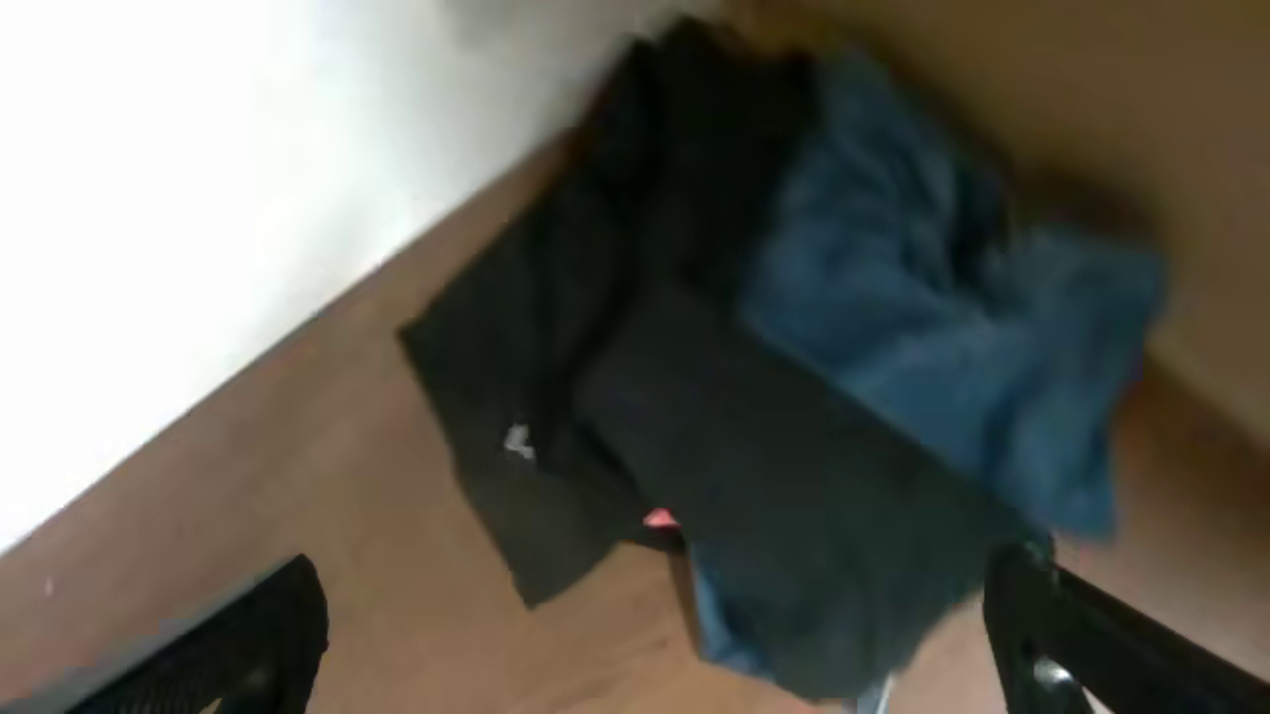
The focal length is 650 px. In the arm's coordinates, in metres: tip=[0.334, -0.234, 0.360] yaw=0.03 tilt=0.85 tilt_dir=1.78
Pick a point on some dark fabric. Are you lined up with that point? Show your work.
Dark fabric: at (844, 536)
Going straight down, the gripper lands at: (740, 623)
Offset right in the image: about 0.061 m
Offset up in the image: about 0.043 m
Image right, in the arm's axes = (cos(yaw), sin(yaw)) = (cos(0.03), sin(0.03)) = (1.000, 0.030)
Image up, in the arm's axes = (-sin(yaw), cos(yaw)) = (-0.030, 1.000)
Move = offset right * image right + offset up * image up = 0.061 * (1.000, 0.030) + 0.043 * (-0.030, 1.000) = (0.060, 0.045) m
New position = tip + move = (0.334, -0.234) + (0.060, 0.045) = (0.394, -0.189) m
Distance to move = sqrt(0.060^2 + 0.045^2) = 0.075 m
Lined up (within 0.02 m)? 0.075 >= 0.02, so no
